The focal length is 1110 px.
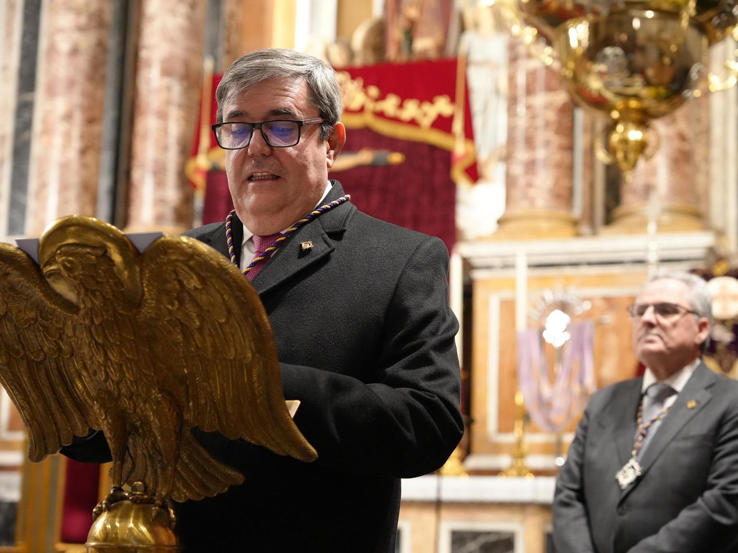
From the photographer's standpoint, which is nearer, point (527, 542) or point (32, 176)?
point (527, 542)

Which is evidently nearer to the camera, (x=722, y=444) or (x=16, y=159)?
(x=722, y=444)

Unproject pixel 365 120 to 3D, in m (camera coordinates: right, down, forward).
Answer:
(-0.02, -0.98, 7.01)

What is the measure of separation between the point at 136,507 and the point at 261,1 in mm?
6990

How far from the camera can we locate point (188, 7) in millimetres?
7750

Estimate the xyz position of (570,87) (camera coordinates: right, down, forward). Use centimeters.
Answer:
(94, -88, 520)

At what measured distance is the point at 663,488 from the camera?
12.4 feet

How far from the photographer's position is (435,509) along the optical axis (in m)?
5.66

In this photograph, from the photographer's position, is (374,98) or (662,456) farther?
(374,98)

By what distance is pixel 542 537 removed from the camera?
17.8ft

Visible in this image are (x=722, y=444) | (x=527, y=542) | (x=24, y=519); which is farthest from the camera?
(x=24, y=519)

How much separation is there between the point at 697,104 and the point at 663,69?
1936mm

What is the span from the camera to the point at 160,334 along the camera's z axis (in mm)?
1634

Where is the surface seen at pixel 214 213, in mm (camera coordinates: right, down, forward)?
(-987, -405, 7095)

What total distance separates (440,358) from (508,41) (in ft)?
18.8

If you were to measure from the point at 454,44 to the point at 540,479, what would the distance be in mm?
3410

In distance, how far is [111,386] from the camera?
1.70 meters

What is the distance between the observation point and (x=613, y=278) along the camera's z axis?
6.41 metres

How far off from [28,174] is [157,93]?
1090 mm

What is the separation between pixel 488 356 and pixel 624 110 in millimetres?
1930

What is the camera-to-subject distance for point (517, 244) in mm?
6607

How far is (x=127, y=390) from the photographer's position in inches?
66.5

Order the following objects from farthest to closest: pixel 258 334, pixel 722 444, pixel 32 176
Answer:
pixel 32 176 > pixel 722 444 > pixel 258 334
